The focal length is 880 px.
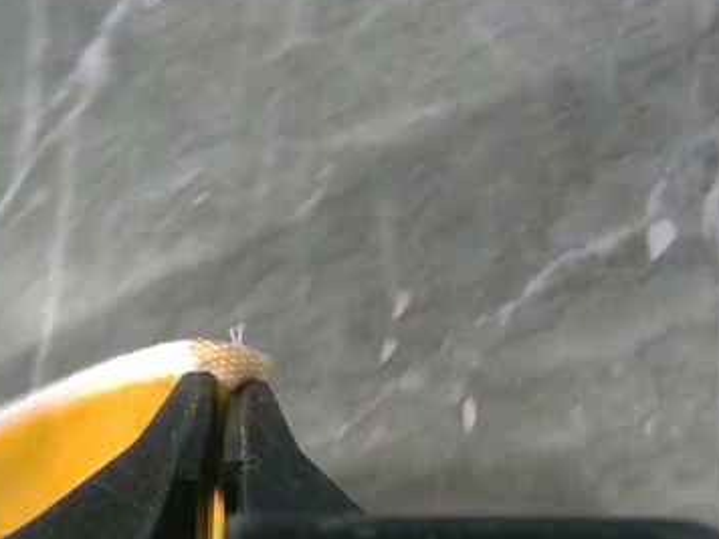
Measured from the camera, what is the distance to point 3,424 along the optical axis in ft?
1.017

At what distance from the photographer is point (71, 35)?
32.4cm

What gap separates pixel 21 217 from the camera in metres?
0.320

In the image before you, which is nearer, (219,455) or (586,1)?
(219,455)

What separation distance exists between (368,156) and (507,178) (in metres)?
0.045

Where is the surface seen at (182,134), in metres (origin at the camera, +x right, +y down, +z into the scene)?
(-0.063, -0.048, 0.307)

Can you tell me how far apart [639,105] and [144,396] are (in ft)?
0.601

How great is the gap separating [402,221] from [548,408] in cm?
7.3

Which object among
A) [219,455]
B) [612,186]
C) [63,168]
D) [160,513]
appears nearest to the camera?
[160,513]

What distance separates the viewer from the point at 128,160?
0.311m

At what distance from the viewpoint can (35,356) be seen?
12.24 inches

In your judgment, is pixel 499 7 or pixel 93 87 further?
pixel 93 87

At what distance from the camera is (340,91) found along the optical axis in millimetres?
295

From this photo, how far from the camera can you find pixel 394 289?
0.922 ft

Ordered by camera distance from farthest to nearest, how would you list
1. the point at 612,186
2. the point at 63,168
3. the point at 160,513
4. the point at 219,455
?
the point at 63,168 > the point at 612,186 > the point at 219,455 > the point at 160,513

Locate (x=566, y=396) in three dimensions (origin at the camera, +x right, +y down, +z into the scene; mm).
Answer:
(60, 37, 264)

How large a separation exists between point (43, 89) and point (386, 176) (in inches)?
5.50

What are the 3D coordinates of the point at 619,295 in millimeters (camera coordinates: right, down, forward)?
(74, 8, 265)

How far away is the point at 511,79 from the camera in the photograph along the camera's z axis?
281 mm

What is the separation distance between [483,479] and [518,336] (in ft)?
0.145

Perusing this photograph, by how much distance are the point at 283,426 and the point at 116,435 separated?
199 mm

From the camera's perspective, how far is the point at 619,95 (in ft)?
0.893
